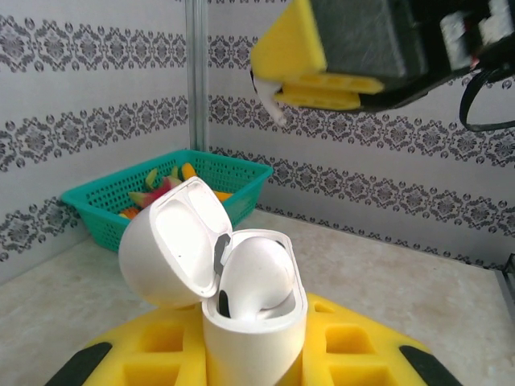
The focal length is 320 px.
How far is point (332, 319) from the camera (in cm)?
7.0
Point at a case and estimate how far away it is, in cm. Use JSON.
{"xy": [256, 342], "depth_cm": 5.4}
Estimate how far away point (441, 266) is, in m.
0.569
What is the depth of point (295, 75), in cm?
14.6
